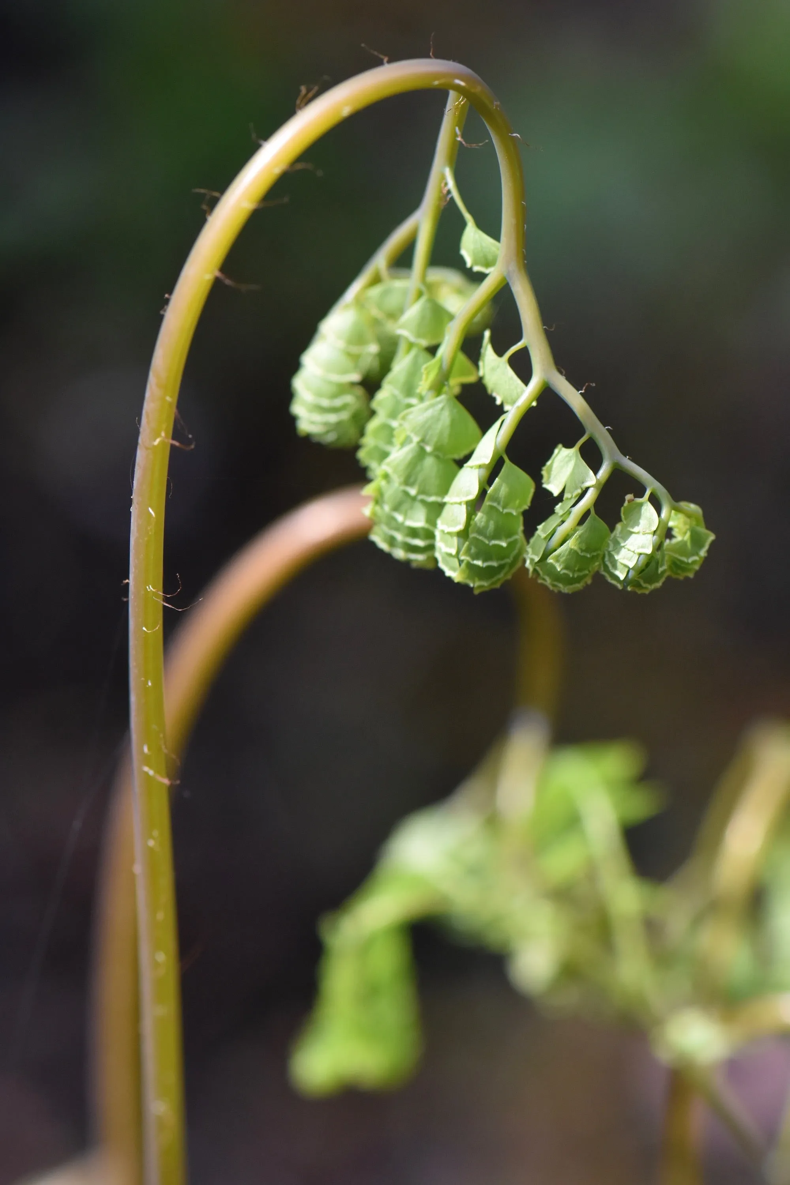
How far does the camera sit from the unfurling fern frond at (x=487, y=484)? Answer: About 4 in.
